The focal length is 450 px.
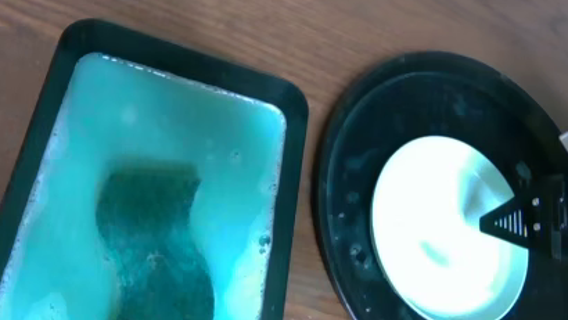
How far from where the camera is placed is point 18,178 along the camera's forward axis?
1.044 feet

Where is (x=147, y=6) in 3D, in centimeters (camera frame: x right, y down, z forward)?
(-11.5, -13.0, 39.8)

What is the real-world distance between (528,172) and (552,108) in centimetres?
11.7

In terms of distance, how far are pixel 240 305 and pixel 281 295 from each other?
33mm

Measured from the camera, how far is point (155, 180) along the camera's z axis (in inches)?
13.72

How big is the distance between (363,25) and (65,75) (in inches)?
11.38

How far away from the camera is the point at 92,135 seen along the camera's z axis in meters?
0.34

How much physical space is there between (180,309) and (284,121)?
0.18m

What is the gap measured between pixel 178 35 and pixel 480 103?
1.074 feet

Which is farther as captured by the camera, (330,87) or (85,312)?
(330,87)

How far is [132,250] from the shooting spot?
326mm

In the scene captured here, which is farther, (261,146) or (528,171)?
(528,171)

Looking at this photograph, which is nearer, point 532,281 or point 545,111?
point 532,281

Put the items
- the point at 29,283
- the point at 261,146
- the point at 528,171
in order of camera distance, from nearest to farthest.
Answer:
the point at 29,283 → the point at 261,146 → the point at 528,171

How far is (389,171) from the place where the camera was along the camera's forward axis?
425 millimetres

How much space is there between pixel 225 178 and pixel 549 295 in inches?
14.18

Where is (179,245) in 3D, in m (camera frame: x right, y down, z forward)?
(-0.077, 0.064, 0.338)

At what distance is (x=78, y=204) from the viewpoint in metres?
0.33

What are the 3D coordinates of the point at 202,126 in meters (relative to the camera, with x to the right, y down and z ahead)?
(-0.065, -0.027, 0.375)

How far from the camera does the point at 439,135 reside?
0.46 metres

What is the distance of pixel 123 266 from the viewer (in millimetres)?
321

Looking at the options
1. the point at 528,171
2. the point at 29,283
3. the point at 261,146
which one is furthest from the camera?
the point at 528,171

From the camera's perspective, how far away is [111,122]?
1.154ft
